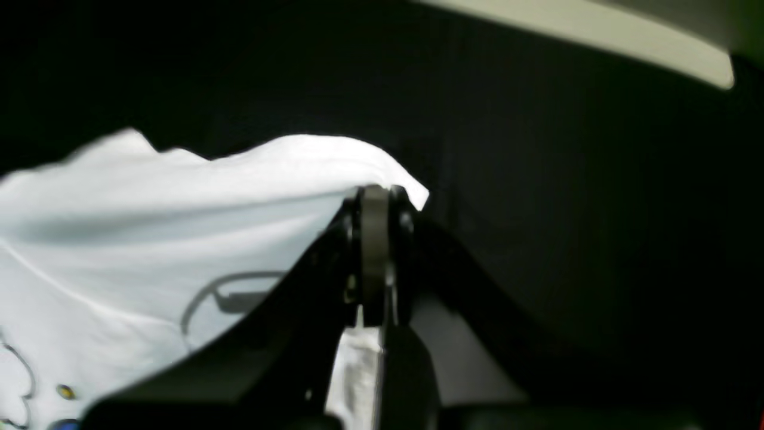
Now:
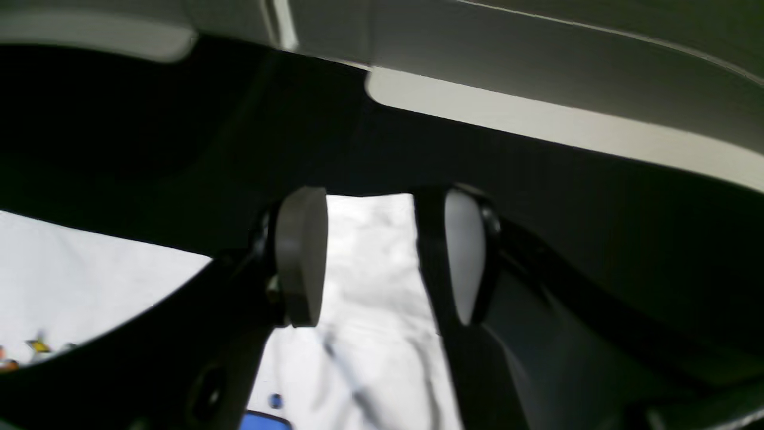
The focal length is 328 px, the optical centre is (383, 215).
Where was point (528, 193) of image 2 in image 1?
[445, 75]
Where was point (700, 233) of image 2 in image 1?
[617, 121]
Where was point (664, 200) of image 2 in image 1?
[586, 87]
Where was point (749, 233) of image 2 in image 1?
[665, 122]
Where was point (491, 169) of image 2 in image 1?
[407, 48]
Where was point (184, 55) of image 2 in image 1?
out of view
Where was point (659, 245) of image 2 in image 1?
[575, 131]
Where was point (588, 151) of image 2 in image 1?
[515, 32]
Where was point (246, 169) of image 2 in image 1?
[118, 39]
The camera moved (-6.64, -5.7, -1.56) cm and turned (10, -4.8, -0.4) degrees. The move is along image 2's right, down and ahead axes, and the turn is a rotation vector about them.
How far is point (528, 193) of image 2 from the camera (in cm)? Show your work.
Match in image 1: (445, 75)
Lens distortion: small
With the camera's turn undone = (445, 75) rotated by (-10, 4.8, 0.4) degrees = (470, 137)
Shift in x = 470 − 528 = -58 px
Pixels from centre = 470 − 383 = 87 px
Depth = (focal length × move right − pixels from centre × move ahead) ÷ shift = (328 × (-6.64) − 87 × (-1.56)) ÷ (-58) = (-2177.92 − (-135.72)) ÷ (-58) = -2042.2 ÷ (-58) = 35.2 cm
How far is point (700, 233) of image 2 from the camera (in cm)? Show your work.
Match in image 1: (617, 121)
Lens distortion: small
With the camera's turn undone = (617, 121) rotated by (-10, 4.8, 0.4) degrees = (652, 178)
Shift in y = 178 − 233 = -55 px
Pixels from centre = 178 − 215 = -37 px
Depth = (focal length × move down − pixels from centre × move ahead) ÷ shift = (328 × (-5.7) − (-37) × (-1.56)) ÷ (-55) = (-1869.6 − 57.72) ÷ (-55) = -1927.32 ÷ (-55) = 35.0 cm
